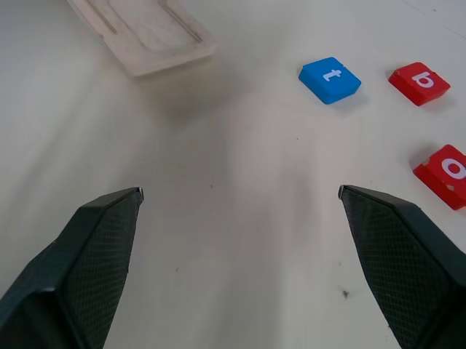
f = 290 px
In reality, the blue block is 1.3 inches wide.
